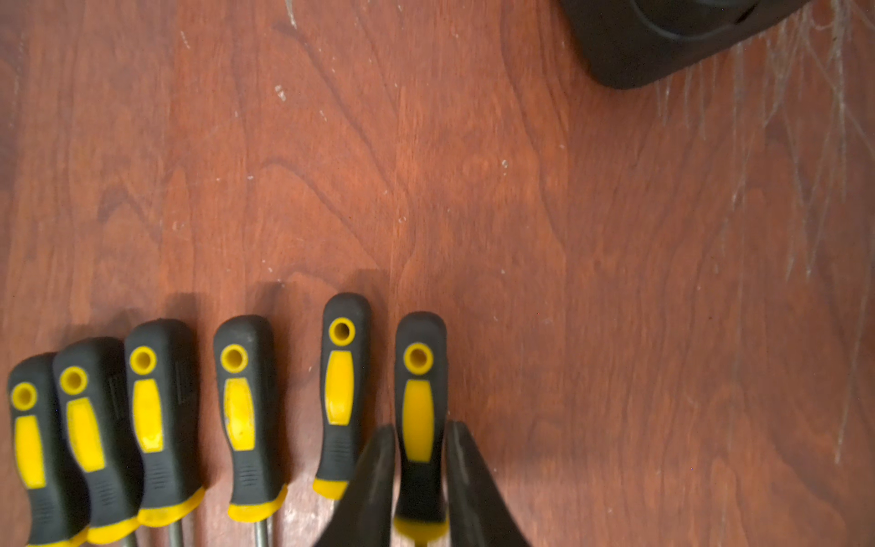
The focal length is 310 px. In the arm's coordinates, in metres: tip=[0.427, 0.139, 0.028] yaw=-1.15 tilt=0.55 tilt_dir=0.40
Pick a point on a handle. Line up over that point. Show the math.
Handle: pixel (420, 411)
Where the gripper would land: (429, 446)
Gap right in the image: about -0.003 m
Gap up in the image: about 0.013 m
Image right, in the arm's axes = (cos(yaw), sin(yaw)) = (cos(-1.15), sin(-1.15)) = (0.408, -0.913)
Image up, in the arm's axes = (-sin(yaw), cos(yaw)) = (0.913, 0.408)
Move = gap right * image right + gap up * image up = -0.003 * (0.408, -0.913) + 0.013 * (0.913, 0.408) = (0.011, 0.008) m
New position = tip + move = (0.427, 0.139) + (0.011, 0.008) = (0.438, 0.147) m
Distance to move = sqrt(0.011^2 + 0.008^2) = 0.014 m
Lined up before the move (within 0.02 m)? 0.014 < 0.02, so yes
